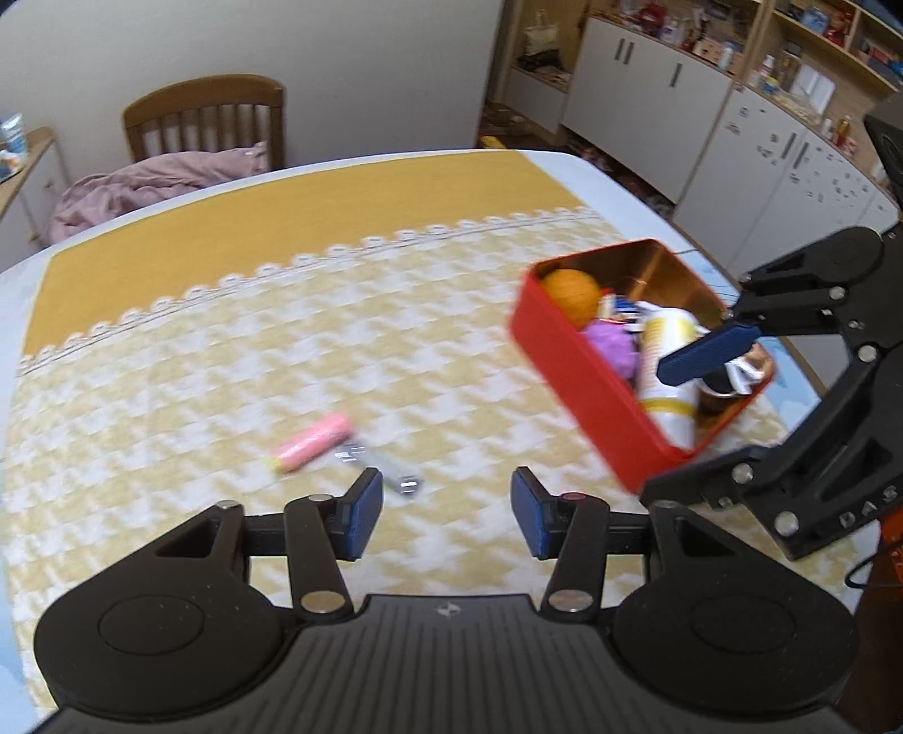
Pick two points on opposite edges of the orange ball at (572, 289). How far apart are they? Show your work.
Physical span ≈ 4.8 cm
Edges: (556, 270), (595, 316)
Span in the image = √((595 - 556)² + (316 - 270)²) = 60 px
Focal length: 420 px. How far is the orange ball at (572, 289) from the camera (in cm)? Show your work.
Distance = focal length × physical span / span in the image = 420 × 4.8 / 60 = 33.6 cm
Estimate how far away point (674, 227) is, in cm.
194.5
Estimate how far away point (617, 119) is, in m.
1.948
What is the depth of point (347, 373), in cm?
30.6
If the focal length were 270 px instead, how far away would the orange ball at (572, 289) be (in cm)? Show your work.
Distance = focal length × physical span / span in the image = 270 × 4.8 / 60 = 21.6 cm
